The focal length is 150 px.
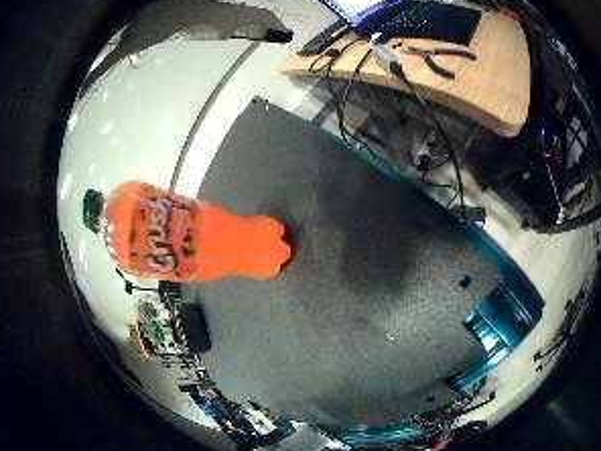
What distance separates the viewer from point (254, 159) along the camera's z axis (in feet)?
0.98

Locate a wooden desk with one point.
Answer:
(455, 59)

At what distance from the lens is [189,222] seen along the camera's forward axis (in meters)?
0.11

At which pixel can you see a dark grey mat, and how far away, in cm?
(364, 252), 12.9 cm

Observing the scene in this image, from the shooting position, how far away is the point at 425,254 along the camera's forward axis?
0.310ft

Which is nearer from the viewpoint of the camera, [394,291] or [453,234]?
[453,234]

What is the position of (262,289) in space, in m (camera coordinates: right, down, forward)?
(-0.055, 0.092, 0.220)

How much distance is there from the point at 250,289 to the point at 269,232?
5.02 inches

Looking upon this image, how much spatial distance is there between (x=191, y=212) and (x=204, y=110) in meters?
0.67

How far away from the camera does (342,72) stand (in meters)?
0.20

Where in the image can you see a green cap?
[94,208]

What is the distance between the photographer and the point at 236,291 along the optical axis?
0.27 m

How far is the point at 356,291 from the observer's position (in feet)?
0.42

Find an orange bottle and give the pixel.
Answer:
(181, 232)

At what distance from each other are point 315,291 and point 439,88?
27.1 centimetres

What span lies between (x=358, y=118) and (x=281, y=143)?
33.98 inches

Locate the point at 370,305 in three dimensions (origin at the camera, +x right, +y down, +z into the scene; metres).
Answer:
(0.056, 0.071, 0.119)

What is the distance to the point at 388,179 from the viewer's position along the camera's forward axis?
0.12 m

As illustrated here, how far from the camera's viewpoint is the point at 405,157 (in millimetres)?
602

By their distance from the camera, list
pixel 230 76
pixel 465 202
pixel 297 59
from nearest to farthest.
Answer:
pixel 297 59
pixel 230 76
pixel 465 202

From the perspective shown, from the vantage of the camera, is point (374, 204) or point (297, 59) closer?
point (374, 204)
